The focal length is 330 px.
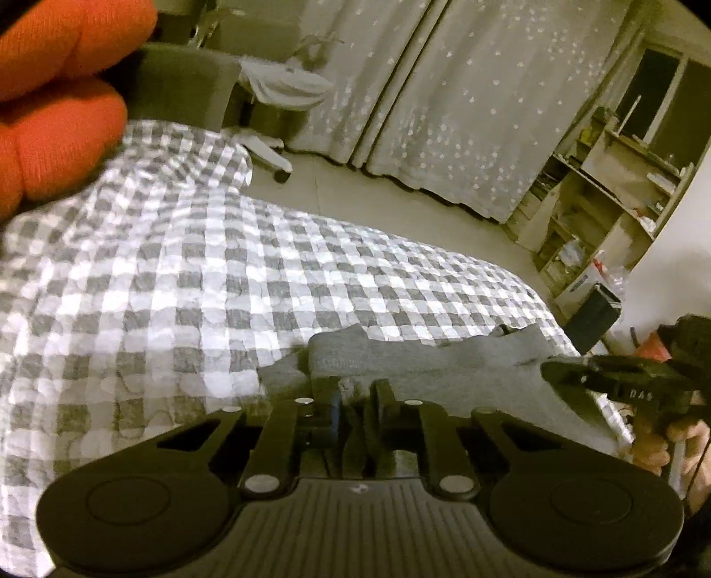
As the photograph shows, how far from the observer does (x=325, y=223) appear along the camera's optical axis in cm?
35.7

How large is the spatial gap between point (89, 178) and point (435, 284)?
0.389 metres

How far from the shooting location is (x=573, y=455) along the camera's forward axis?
0.200 ft

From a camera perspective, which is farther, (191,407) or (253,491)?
(191,407)

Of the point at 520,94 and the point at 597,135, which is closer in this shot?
the point at 520,94

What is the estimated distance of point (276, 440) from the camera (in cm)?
7.6

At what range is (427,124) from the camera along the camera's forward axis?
5.268 ft

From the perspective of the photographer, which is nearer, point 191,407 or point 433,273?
point 191,407

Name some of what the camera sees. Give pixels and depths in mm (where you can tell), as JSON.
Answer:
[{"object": "checked bedspread", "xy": [222, 276], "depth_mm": 218}, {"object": "grey garment", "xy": [444, 365]}]

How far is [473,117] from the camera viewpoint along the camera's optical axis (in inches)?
62.95

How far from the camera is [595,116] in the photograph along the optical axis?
168.7 cm

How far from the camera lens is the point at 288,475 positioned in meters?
0.063

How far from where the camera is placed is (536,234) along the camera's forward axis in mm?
2079

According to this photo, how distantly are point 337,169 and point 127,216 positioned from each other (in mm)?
1592

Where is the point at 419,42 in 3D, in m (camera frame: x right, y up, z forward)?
(0.304, 1.334, 1.238)

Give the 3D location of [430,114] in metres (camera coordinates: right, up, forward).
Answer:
(0.395, 1.067, 1.570)

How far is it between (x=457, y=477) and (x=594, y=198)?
2.430m

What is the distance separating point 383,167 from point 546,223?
1240 millimetres
